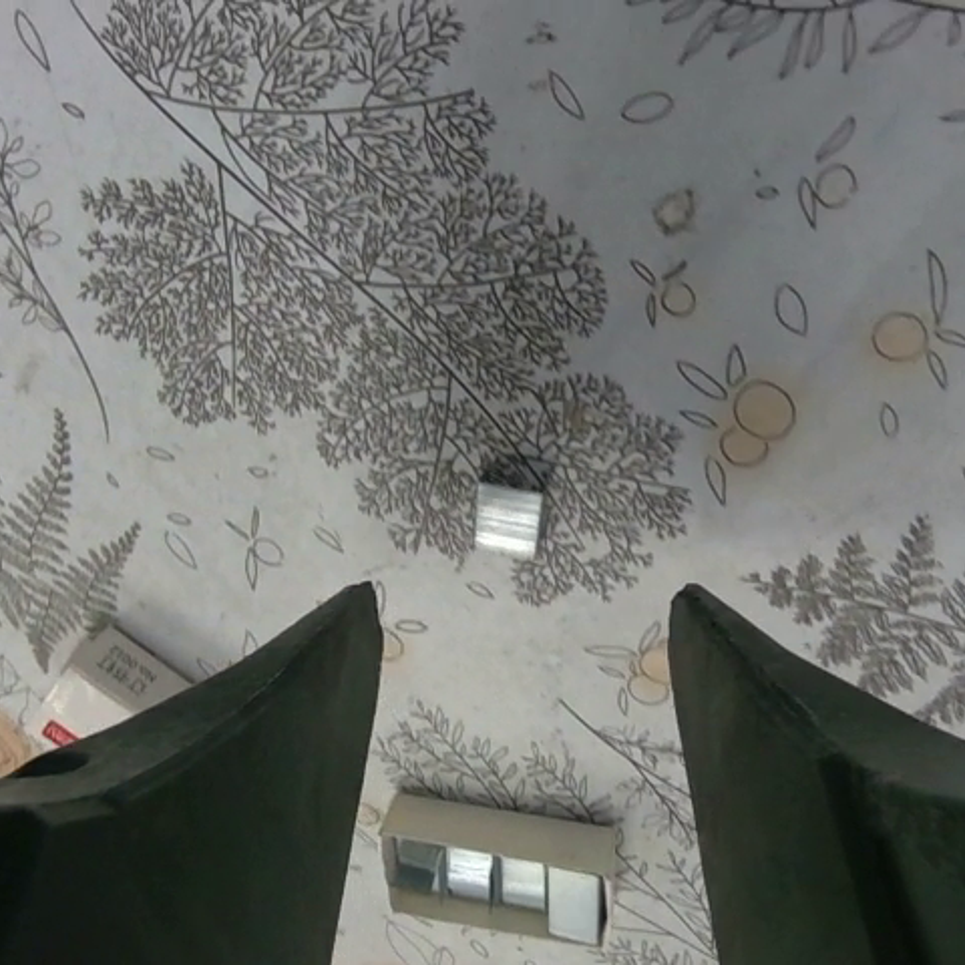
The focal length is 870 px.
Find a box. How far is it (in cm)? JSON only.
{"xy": [119, 682], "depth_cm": 19.7}
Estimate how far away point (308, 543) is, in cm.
18.1
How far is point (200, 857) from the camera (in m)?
0.069
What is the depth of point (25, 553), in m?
0.198
